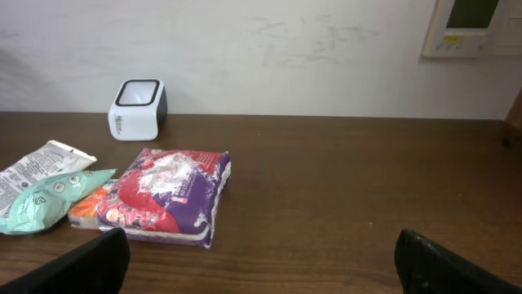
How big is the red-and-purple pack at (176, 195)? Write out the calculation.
Real span ~ 12.0 cm
Edges: (112, 188), (218, 200)
Span in the image = sqrt((218 - 112)**2 + (200 - 188)**2) = 107 px
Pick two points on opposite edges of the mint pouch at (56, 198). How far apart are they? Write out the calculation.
Real span ~ 5.0 cm
Edges: (42, 179), (66, 213)
Span in the image = sqrt((66 - 42)**2 + (213 - 179)**2) = 42 px
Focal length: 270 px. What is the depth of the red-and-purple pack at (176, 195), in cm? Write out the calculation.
Depth = focal length * real span / span in the image = 270 * 12.0 / 107 = 30.3 cm
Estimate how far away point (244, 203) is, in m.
0.362
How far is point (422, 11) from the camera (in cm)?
49.9
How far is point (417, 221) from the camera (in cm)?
33.4
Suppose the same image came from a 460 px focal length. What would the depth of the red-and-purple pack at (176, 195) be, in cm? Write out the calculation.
Depth = focal length * real span / span in the image = 460 * 12.0 / 107 = 51.6 cm
